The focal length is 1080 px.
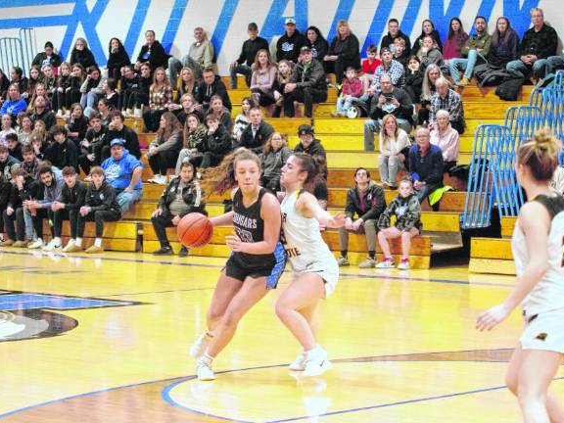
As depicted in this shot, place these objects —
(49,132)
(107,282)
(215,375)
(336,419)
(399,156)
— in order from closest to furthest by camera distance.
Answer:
1. (336,419)
2. (215,375)
3. (107,282)
4. (399,156)
5. (49,132)

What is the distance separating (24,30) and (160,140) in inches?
310

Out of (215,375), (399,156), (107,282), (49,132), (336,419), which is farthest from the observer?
(49,132)

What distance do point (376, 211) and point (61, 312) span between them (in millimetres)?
5409

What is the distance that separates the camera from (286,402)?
17.9 feet

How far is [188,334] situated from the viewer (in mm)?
7863

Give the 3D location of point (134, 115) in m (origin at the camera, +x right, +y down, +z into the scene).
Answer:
(-2.63, -1.72, 19.19)

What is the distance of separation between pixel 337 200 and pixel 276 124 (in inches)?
106

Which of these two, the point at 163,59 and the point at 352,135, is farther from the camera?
the point at 163,59

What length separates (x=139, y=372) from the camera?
248 inches

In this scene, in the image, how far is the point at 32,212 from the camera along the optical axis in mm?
16562

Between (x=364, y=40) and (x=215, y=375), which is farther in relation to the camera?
(x=364, y=40)

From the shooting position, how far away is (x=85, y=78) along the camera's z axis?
20501mm

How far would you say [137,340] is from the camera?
7.53 m

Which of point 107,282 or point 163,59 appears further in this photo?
point 163,59

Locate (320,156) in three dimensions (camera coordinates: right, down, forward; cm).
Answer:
(50, -71, 1380)

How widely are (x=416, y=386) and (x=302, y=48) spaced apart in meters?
11.9

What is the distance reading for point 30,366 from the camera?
21.1 ft

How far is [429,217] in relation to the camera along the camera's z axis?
13.8m

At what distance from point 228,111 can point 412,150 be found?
3874mm

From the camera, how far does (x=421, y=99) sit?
617 inches

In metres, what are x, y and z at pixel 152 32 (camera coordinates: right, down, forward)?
(-2.42, -3.34, 20.06)

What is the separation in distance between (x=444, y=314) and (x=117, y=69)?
12.8m
